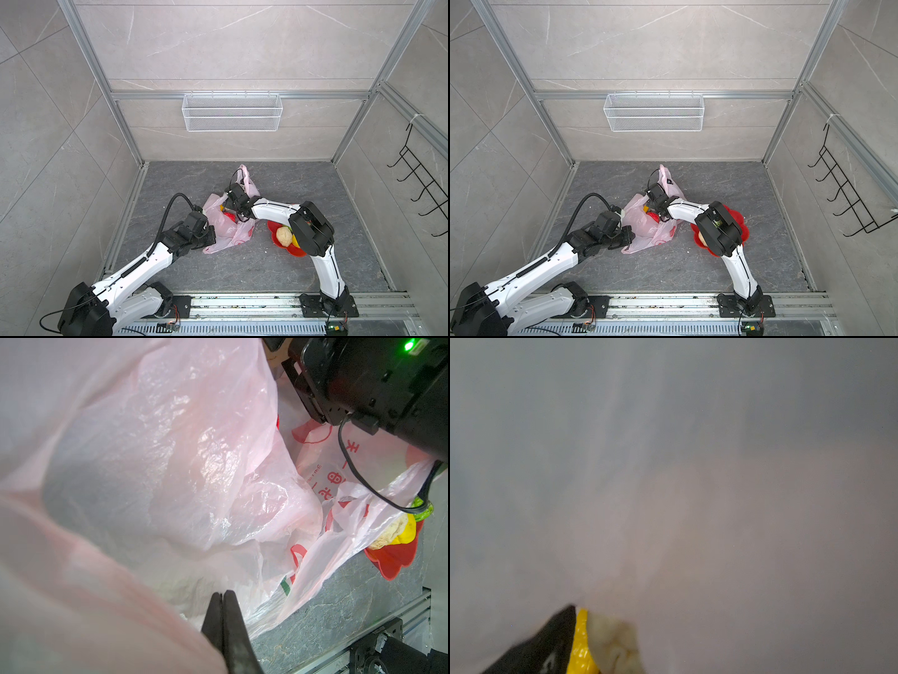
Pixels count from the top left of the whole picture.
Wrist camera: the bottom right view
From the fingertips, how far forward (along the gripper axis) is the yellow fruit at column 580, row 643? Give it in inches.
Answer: 0.8 in
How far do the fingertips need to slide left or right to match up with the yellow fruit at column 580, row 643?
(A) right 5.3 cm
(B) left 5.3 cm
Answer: B
